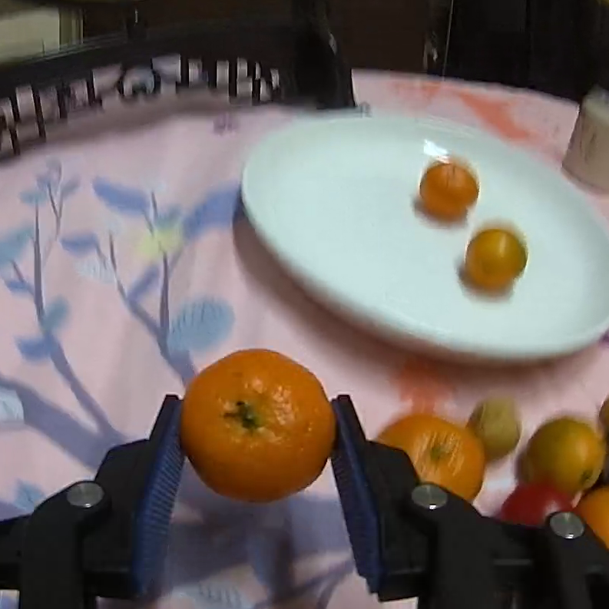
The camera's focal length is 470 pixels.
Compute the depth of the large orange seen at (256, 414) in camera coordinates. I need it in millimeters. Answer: 103mm
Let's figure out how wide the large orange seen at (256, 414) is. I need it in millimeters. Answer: 36mm
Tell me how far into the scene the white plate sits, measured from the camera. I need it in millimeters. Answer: 318mm
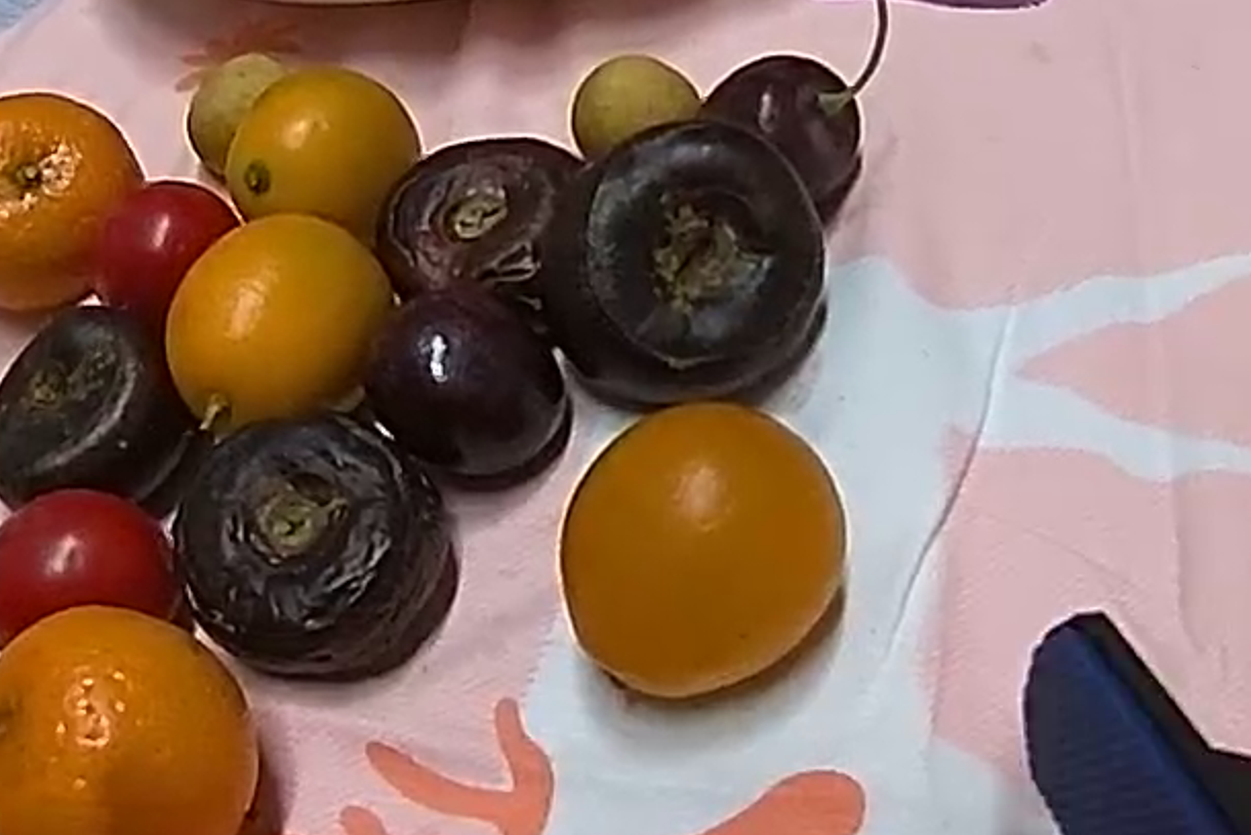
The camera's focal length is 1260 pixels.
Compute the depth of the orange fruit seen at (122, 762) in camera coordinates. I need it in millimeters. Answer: 140mm
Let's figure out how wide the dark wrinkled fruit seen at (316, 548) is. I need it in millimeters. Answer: 41mm
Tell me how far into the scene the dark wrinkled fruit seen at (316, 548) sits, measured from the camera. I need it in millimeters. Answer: 172mm
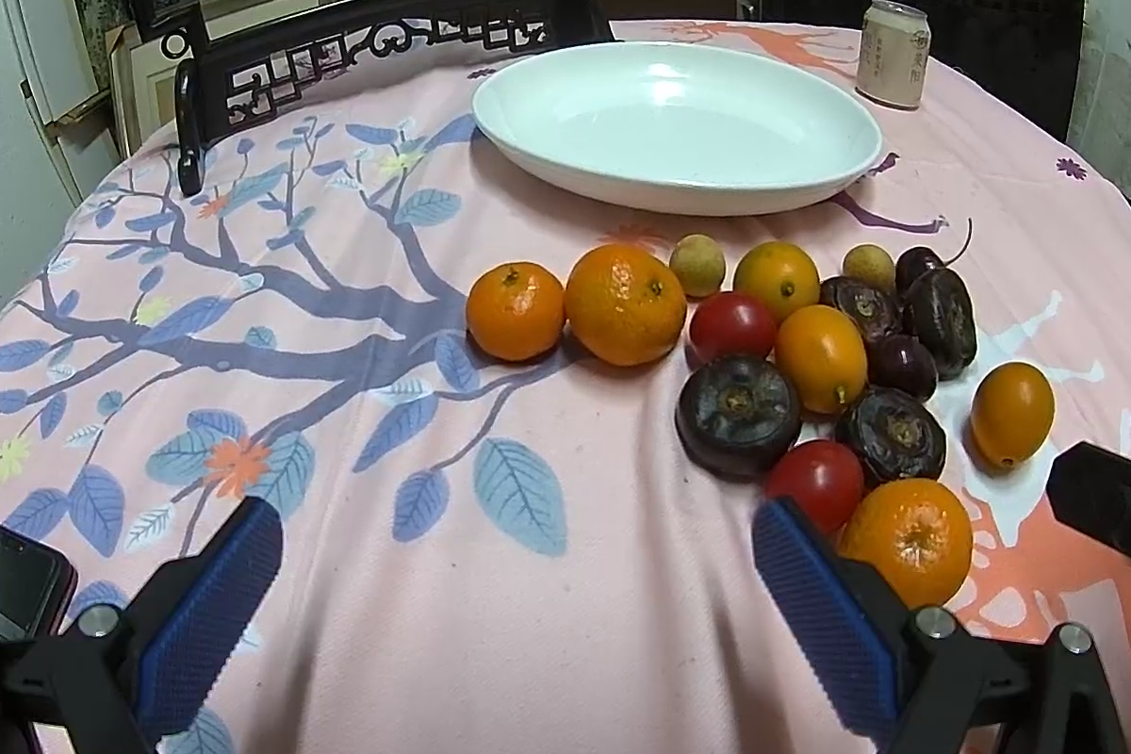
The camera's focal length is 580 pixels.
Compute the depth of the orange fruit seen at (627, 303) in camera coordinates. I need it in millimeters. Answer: 193mm
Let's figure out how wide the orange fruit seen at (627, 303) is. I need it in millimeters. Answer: 45mm
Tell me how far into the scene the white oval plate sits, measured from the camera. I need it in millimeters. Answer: 355mm
